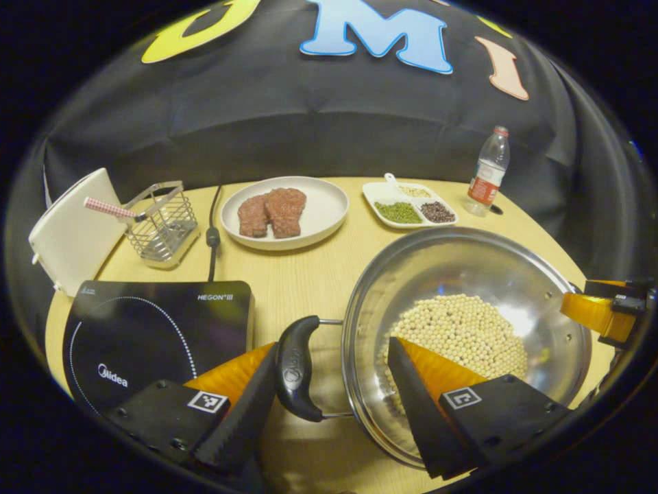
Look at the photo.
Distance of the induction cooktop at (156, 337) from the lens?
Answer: 13.2 centimetres.
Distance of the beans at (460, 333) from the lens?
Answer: 17.9 centimetres.
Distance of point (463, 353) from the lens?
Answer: 16.1 centimetres.
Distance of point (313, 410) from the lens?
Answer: 9.1 centimetres.
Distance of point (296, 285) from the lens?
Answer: 25.6 centimetres.
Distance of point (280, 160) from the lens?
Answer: 45.2 centimetres.
